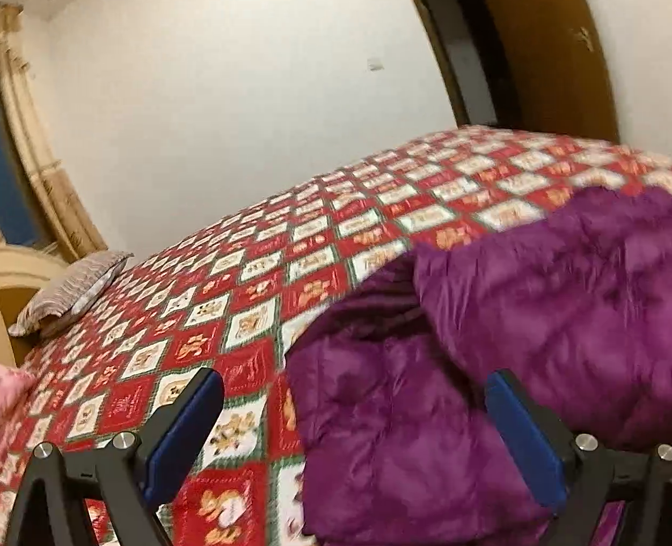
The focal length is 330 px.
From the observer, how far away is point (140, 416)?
0.331 metres

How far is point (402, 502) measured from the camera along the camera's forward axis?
0.486 ft

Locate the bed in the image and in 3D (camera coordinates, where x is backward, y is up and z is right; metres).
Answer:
(264, 282), at (-0.530, -0.016, -0.117)

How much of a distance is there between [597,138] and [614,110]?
0.982 ft

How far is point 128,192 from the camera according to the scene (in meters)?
1.833

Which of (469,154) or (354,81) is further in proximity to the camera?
(354,81)

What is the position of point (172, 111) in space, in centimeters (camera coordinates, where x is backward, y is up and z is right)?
(-171.1, 100.9, -103.6)

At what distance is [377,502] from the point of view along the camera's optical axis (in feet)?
0.496

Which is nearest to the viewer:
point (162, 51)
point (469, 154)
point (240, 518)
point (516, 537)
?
point (516, 537)

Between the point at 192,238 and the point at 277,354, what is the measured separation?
38.66 inches

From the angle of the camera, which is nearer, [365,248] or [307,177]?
[365,248]

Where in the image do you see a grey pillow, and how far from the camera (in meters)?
(70,290), 0.933 meters

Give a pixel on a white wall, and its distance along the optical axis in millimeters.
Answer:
(243,67), 1701 millimeters

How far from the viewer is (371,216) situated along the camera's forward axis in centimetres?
60.4

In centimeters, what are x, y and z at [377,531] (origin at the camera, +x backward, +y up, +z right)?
(-13.3, -13.5, 1.9)

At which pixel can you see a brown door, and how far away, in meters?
(538, 30), 1.555 meters

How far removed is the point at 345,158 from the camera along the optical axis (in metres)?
2.038

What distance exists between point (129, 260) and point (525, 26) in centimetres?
302.7

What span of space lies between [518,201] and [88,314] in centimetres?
126.0

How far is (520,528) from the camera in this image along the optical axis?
0.112 metres

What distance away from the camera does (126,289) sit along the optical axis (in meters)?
0.960
